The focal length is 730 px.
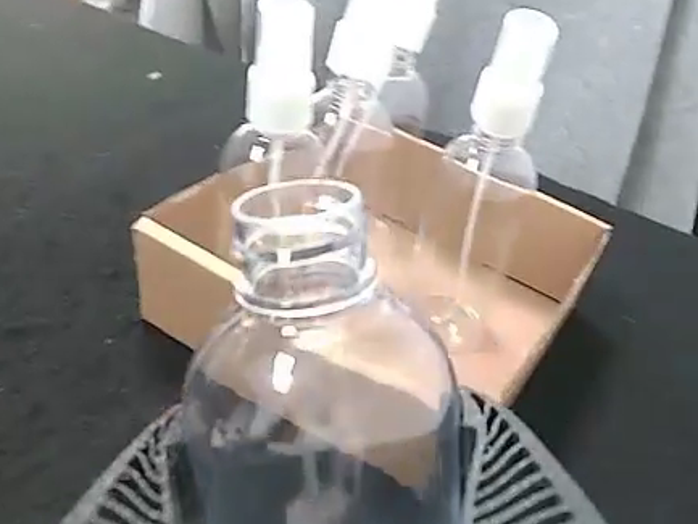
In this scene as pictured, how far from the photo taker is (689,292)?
1.221 feet

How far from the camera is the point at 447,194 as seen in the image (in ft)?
1.019

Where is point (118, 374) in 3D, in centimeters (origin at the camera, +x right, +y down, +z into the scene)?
(-9.1, 4.5, 28.8)

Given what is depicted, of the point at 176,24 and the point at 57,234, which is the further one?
the point at 176,24

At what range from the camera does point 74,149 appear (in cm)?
40.9

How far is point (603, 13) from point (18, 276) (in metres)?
0.480

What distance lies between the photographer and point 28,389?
27.9 centimetres

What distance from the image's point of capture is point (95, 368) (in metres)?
0.290

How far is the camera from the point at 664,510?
26.9cm

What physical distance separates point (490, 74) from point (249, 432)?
204 mm

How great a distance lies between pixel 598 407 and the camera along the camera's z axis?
0.305 m

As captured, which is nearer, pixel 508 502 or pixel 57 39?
pixel 508 502

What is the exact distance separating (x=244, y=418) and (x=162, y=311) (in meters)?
0.209

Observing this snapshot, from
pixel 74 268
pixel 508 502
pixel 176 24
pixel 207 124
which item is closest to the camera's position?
pixel 508 502

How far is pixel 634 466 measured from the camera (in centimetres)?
28.3

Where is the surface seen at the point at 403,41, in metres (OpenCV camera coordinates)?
(0.022, -0.089, 0.300)

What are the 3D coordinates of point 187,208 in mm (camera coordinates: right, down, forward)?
(-69, -23, 316)

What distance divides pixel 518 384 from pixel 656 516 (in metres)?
0.069

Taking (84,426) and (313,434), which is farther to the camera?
(84,426)

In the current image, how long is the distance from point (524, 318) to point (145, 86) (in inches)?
11.15

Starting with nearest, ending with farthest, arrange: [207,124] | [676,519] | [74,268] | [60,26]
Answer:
[676,519], [74,268], [207,124], [60,26]

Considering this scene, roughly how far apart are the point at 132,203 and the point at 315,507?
299 mm

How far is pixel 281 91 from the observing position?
25.4cm
